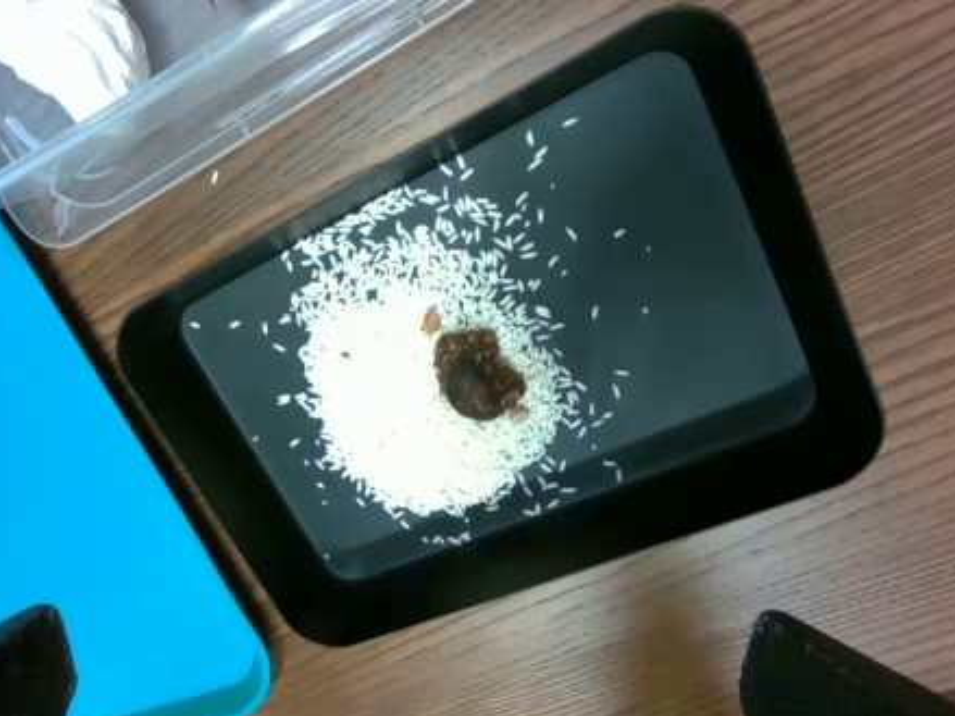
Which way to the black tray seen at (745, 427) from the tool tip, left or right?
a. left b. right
b
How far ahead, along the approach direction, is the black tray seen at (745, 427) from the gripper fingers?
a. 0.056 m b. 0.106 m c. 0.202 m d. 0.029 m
c
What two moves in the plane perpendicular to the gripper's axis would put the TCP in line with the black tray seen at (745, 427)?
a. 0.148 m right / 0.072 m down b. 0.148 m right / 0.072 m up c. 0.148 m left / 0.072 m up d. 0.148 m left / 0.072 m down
a
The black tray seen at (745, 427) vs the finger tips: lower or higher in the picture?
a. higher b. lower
a
